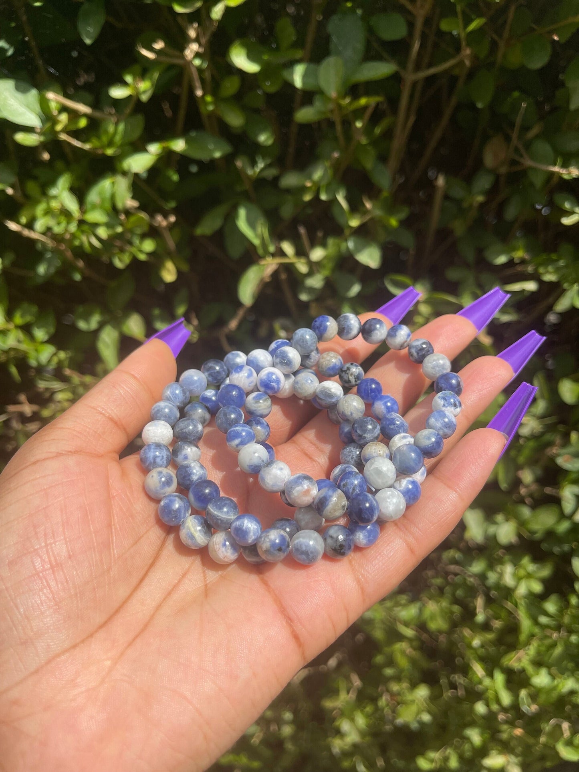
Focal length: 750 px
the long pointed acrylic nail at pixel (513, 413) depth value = 22.6 cm
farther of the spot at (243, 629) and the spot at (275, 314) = The spot at (275, 314)
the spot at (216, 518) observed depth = 20.5 cm
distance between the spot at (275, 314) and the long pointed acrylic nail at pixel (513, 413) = 9.0 cm
